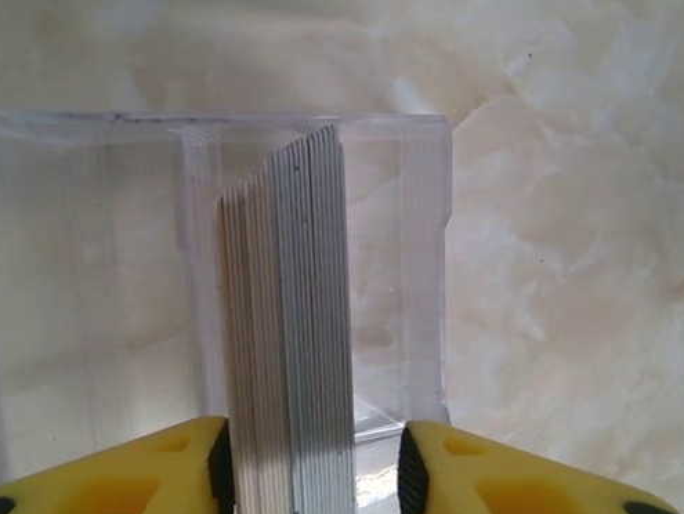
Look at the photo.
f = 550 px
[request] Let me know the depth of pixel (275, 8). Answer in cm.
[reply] 15cm
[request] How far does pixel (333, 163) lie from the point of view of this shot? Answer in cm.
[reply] 9cm
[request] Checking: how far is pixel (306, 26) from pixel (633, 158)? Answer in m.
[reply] 0.15m
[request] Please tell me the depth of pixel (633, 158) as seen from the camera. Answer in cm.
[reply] 22cm
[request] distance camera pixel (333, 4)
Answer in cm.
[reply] 16cm
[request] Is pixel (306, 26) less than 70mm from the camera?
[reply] no
